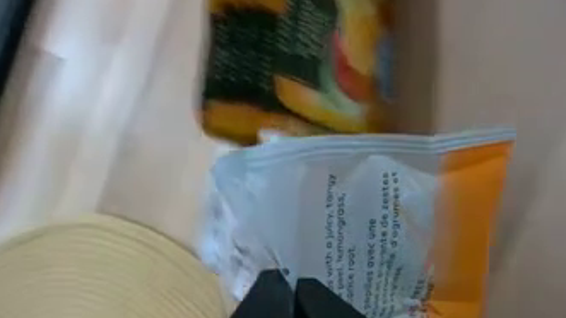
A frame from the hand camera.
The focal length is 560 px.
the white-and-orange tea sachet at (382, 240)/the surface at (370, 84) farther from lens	The surface at (370, 84).
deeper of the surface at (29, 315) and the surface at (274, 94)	The surface at (29, 315).
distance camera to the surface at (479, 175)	12.8 cm.
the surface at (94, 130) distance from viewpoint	36.6 cm.
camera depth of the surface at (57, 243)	36.3 cm.
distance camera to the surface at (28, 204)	38.4 cm.
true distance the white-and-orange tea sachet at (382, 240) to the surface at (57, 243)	30.1 cm.
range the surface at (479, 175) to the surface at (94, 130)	29.3 cm.
